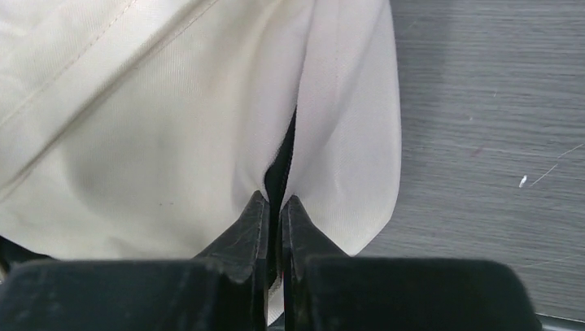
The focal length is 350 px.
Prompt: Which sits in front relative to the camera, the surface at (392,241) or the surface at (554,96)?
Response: the surface at (554,96)

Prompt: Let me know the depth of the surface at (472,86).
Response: approximately 0.223 m

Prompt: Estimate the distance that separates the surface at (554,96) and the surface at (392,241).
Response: approximately 0.138 m

